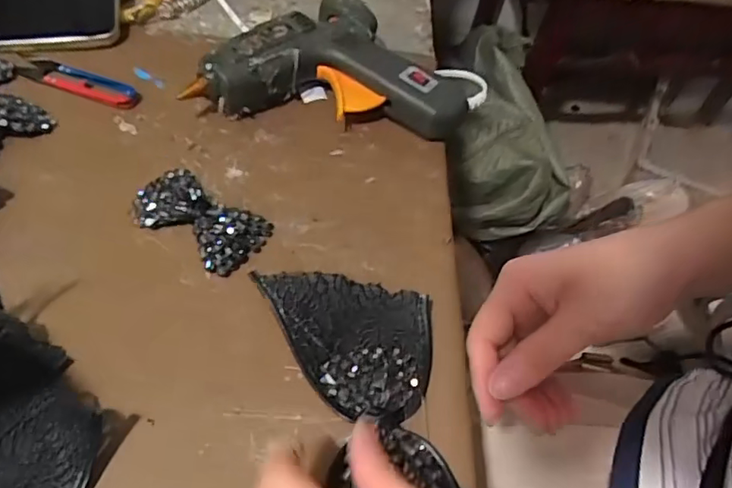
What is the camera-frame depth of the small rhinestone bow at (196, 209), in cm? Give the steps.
Edges: (146, 184), (256, 253)
Real size across the view ≈ 8.9 cm
Size in the image = √((256 − 146)² + (253 − 184)²) = 130 px
Focal length ≈ 560 px
Depth = focal length × real size / size in the image = 560 × 8.9 / 130 = 38.3 cm
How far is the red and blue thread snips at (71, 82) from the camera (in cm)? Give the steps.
Edges: (17, 65), (138, 103)
Real size across the view ≈ 10.3 cm
Size in the image = √((138 − 17)² + (103 − 65)²) = 127 px
Depth = focal length × real size / size in the image = 560 × 10.3 / 127 = 45.4 cm
